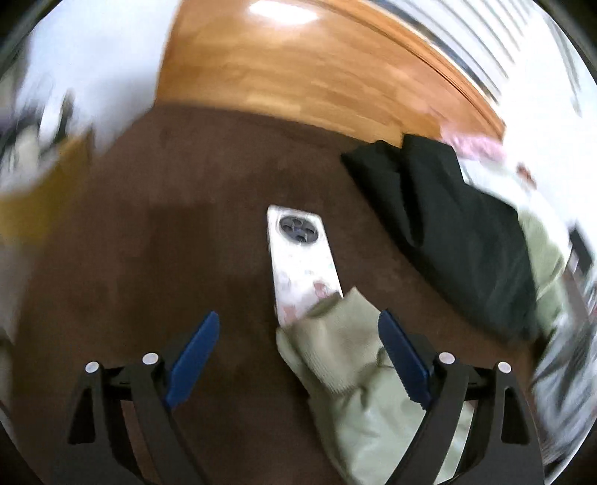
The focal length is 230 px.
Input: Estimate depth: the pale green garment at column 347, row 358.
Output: 153 millimetres from the camera.
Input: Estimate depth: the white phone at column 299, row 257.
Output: 261 millimetres from the camera.
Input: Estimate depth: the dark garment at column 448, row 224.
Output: 335 millimetres from the camera.
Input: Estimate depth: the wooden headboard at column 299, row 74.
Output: 487 millimetres from the camera.
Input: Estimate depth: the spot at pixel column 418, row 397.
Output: 63 millimetres from the camera.
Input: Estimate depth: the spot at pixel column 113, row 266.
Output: 167 millimetres from the camera.
